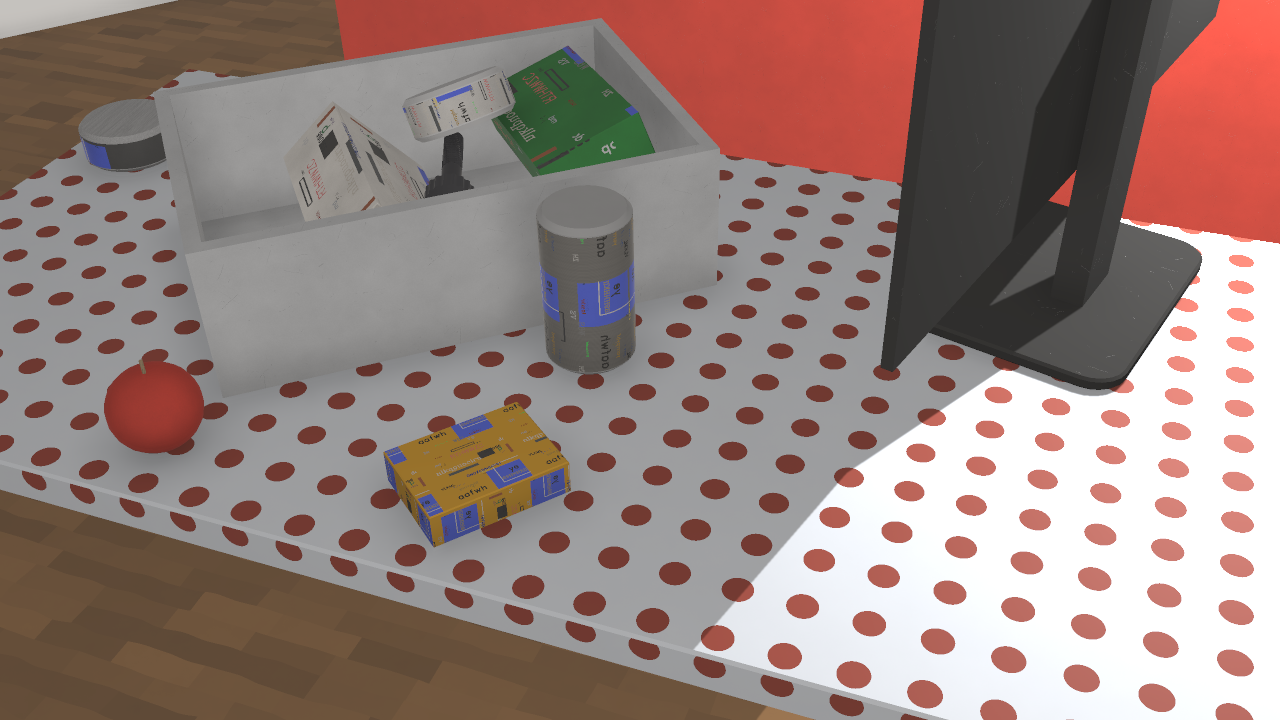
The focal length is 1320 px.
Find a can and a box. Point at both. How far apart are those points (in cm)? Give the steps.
Can: at (587, 278), depth: about 89.4 cm
Box: at (476, 473), depth: about 82.7 cm
Difference across the image: about 14.3 cm
Depth difference = 89.4 - 82.7 = 6.7 cm
Straight-line distance = sqrt(difference across the image^2 + depth difference^2) = sqrt(14.3^2 + 6.7^2) = 15.8 cm
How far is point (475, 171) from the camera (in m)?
1.183
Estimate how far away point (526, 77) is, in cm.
111.8
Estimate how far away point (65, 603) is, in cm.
173.8
